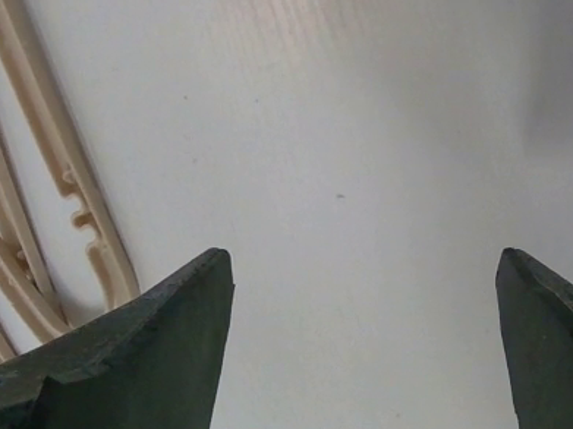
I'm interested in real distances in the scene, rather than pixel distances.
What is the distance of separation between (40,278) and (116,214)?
0.234 feet

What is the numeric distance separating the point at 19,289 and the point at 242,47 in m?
0.19

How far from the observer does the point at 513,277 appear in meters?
0.13

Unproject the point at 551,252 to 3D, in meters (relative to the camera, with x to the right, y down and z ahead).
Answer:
(0.071, 0.010, 0.163)

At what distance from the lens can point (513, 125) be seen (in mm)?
159

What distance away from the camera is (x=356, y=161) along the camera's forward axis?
194 mm

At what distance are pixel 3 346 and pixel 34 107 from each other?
0.497 feet

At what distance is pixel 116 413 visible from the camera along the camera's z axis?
85 millimetres

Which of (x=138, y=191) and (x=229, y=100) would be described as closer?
(x=229, y=100)

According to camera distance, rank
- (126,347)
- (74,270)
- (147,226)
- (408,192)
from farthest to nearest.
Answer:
(74,270)
(147,226)
(408,192)
(126,347)

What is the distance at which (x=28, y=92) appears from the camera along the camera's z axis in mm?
288

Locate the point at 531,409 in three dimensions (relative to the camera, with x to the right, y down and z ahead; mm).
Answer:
(46, 37, 116)

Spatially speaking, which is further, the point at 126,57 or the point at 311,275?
the point at 126,57

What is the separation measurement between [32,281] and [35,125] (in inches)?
3.30

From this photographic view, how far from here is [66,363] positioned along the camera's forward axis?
0.09 m

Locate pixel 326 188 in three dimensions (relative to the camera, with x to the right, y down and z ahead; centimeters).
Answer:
(1.3, -0.9, 20.5)

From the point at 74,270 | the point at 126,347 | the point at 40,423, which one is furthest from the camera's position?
the point at 74,270

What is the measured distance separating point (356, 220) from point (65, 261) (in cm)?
16.9

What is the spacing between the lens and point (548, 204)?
15.9 centimetres

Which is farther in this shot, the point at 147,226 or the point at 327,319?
the point at 147,226

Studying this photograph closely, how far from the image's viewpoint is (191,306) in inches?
4.60

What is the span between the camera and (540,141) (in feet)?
0.51

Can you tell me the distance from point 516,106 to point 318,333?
109 mm
